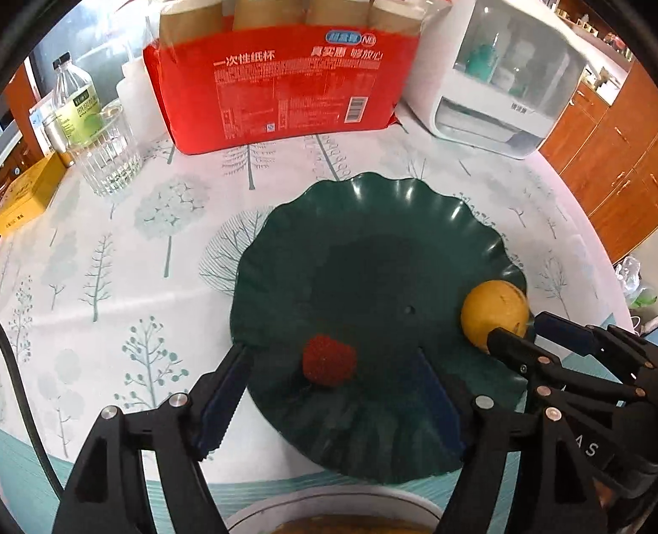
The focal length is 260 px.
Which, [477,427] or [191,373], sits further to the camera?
[191,373]

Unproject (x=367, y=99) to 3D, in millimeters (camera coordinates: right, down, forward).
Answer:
(45, -196, 259)

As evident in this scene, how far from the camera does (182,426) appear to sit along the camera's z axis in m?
0.060

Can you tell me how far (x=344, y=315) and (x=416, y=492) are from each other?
0.146m

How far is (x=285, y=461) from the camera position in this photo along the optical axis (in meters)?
0.133

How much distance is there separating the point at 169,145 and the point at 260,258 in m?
0.242

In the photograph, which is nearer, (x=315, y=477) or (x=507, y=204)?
(x=315, y=477)

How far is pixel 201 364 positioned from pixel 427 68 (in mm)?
413

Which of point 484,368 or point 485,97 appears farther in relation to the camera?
point 485,97

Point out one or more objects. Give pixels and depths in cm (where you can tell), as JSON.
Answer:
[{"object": "bottle", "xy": [75, 103]}, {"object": "small red bumpy fruit", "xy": [329, 361], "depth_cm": 14.2}, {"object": "ribbed glass", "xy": [107, 156]}, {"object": "white appliance", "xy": [501, 73]}, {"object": "white bowl", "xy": [330, 520]}, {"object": "yellow box", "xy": [26, 195]}]

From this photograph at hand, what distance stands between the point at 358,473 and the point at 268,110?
1.047 feet

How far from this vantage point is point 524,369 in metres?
0.102

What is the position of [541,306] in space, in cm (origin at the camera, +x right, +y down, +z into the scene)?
(22.9, 3.9, 21.1)

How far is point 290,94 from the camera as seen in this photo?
0.739ft

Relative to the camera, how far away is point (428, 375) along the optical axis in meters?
0.094

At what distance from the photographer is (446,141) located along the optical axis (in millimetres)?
332

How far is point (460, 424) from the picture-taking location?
6.3 centimetres

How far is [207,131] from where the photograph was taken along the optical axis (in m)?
0.233
